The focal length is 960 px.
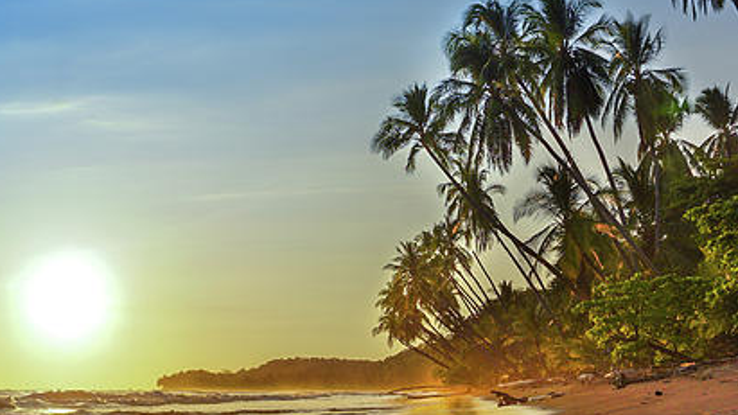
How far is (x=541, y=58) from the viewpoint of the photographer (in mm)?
36952

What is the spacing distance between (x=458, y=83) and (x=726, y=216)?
2135 centimetres

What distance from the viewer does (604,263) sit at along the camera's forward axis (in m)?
43.4

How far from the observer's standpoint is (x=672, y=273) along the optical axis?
84.7ft

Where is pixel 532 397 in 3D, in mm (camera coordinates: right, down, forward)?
(5441, 6346, 31867)

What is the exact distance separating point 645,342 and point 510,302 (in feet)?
143

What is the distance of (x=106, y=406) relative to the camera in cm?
4065

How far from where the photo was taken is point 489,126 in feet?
127

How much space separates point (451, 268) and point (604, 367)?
1414 inches

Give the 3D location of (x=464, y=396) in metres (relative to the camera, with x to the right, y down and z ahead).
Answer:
(5.75, 11.40, 57.78)

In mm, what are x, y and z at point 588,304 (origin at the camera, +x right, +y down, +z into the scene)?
(6513, 2894, 28568)

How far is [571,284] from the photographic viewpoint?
171 feet

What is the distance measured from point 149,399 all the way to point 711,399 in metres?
47.3

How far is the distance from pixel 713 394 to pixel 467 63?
2593cm

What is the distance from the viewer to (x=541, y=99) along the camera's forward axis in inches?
1451

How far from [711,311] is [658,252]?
39.0 ft

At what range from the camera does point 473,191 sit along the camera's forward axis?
149 feet

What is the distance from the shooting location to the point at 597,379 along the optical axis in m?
32.0
